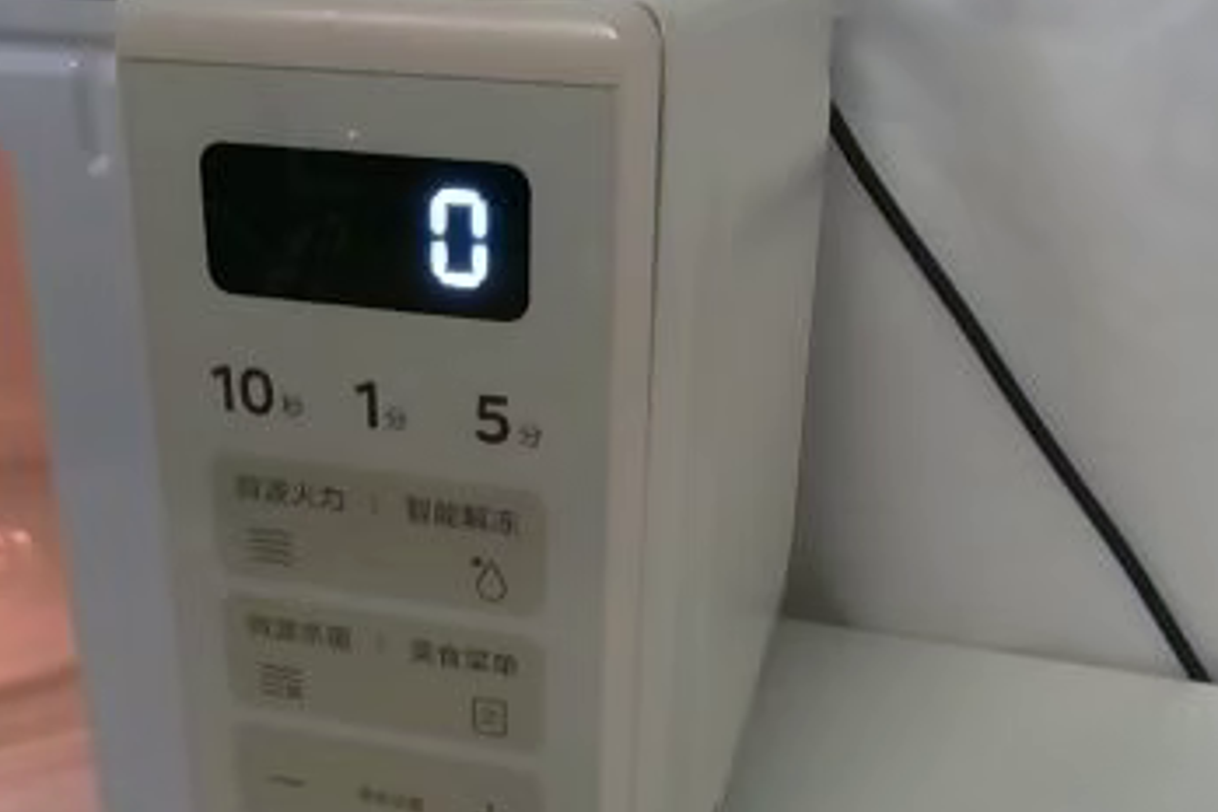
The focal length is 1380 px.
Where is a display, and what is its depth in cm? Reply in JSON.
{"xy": [414, 236], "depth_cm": 20.5}
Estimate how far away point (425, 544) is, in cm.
22.4
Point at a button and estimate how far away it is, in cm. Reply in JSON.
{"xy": [306, 782], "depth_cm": 24.8}
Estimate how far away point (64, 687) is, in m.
0.385
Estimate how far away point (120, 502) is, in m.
0.237
